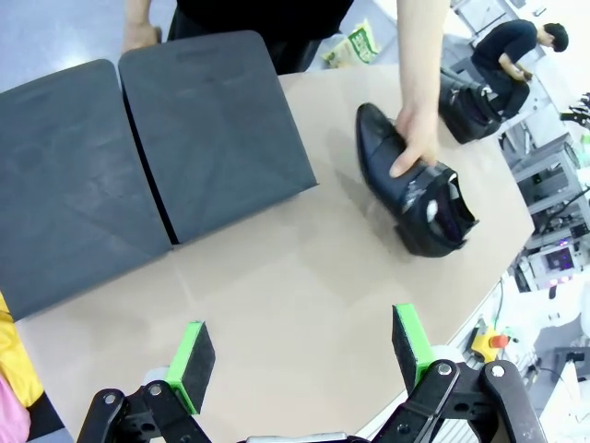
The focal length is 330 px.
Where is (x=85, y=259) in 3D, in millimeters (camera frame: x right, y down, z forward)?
(-228, 34, 310)

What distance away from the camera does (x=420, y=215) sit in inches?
19.03

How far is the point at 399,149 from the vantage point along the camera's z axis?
0.50m

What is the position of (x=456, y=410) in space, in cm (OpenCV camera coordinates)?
(5.0, 5.7, 8.6)

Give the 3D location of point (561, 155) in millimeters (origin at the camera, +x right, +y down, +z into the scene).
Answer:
(1824, -499, 1751)

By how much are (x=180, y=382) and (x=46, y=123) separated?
1.150 feet

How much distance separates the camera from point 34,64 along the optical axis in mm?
1218

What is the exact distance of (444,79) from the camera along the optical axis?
74.8 centimetres

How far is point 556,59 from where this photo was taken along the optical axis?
2.16 m

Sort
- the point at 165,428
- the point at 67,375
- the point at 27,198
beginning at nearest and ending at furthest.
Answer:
the point at 165,428 < the point at 27,198 < the point at 67,375

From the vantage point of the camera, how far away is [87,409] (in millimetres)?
314

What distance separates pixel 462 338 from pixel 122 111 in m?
0.89

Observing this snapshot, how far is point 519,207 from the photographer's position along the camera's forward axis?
854mm

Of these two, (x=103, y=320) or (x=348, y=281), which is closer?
(x=103, y=320)

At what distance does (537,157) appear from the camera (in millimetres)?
2040

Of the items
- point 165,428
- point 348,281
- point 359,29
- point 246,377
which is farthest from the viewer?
point 359,29

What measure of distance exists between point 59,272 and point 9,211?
90 millimetres

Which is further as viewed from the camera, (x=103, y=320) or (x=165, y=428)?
(x=103, y=320)

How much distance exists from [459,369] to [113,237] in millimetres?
348

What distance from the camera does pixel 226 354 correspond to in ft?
1.36

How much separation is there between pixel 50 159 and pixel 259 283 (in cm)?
31.6

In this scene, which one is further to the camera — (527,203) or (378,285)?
(527,203)

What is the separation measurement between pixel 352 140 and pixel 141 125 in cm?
39.3
